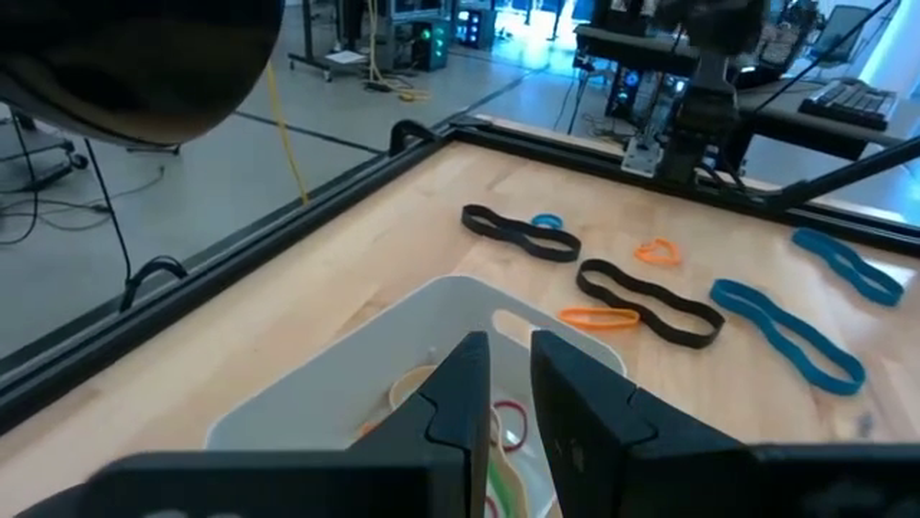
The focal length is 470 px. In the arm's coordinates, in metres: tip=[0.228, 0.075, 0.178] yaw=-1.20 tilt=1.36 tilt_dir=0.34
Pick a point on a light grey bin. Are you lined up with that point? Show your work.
Light grey bin: at (305, 415)
Spot straight below the gripper: below the image
Gap right in the image ≈ -0.080 m
Gap up in the image ≈ 0.088 m
Image right, in the arm's axes = (cos(yaw), sin(yaw)) = (cos(-1.20), sin(-1.20)) = (0.362, -0.932)
Image up, in the arm's axes = (-sin(yaw), cos(yaw)) = (0.932, 0.362)
Move = gap right × image right + gap up × image up = -0.080 × (0.362, -0.932) + 0.088 × (0.932, 0.362) = (0.053, 0.106) m
Goal = tip + move = (0.228, 0.075) + (0.053, 0.106) = (0.281, 0.181) m
Length of the move = √(0.053² + 0.106²) = 0.119 m
Lined up (within 0.02 m)? 0.119 ≥ 0.02, so no
